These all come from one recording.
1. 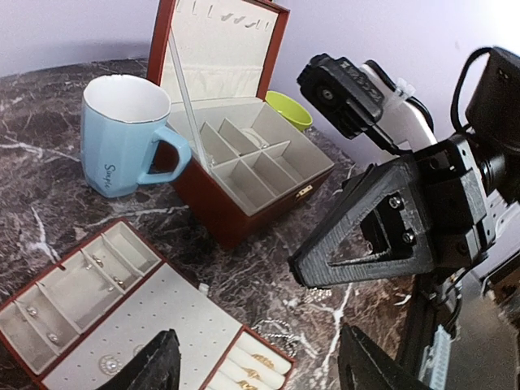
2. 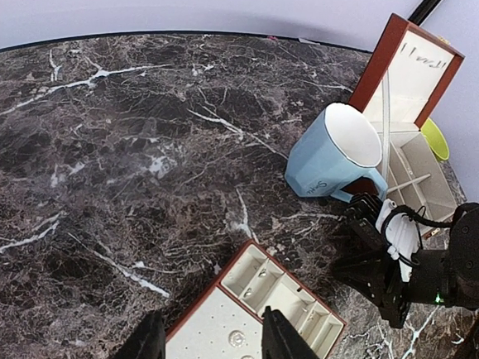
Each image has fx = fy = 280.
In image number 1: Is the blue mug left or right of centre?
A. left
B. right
A.
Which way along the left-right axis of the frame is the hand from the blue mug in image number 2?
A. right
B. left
B.
